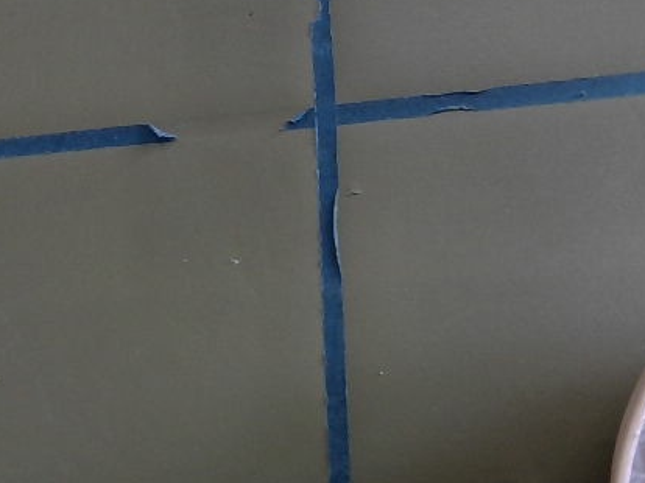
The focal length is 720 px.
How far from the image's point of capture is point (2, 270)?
35.9cm

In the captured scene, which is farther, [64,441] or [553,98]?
[64,441]

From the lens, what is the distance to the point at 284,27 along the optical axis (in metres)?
0.347

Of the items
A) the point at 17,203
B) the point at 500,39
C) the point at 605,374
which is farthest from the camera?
the point at 17,203

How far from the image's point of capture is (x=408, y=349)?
0.324 metres

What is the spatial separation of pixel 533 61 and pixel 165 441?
24.4 cm

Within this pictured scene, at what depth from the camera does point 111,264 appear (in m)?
0.350

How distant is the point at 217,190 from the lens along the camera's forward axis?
34.5 centimetres

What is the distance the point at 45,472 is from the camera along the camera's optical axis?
0.346 metres

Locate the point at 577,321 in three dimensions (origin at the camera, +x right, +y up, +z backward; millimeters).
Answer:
(111, -35, -314)

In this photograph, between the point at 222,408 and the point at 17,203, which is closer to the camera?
the point at 222,408

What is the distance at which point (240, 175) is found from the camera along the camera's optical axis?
0.344 metres

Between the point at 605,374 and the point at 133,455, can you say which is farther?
the point at 133,455

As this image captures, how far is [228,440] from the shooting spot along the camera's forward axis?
0.333 meters

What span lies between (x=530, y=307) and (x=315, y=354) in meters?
0.099

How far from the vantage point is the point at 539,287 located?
0.318 metres

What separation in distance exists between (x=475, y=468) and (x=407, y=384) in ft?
0.154

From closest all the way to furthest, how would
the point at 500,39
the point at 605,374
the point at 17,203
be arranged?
the point at 605,374
the point at 500,39
the point at 17,203

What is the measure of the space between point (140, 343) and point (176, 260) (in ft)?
0.142

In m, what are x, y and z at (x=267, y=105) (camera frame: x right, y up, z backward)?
(-0.026, 0.065, -0.345)

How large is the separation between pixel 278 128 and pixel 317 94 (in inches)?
0.95

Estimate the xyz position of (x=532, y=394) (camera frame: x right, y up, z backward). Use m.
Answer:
(0.092, -0.067, -0.314)

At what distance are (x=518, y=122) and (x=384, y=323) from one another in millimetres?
108
